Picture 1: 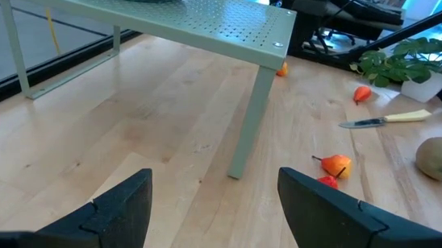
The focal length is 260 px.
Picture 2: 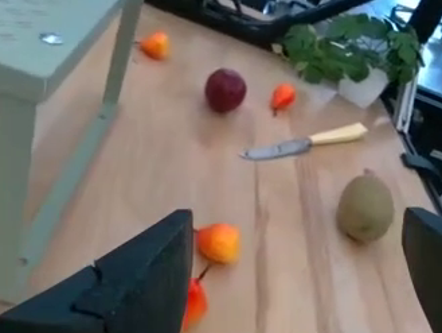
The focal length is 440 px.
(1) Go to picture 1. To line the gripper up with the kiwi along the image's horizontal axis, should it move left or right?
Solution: Right.
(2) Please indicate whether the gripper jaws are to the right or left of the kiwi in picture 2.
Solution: Left.
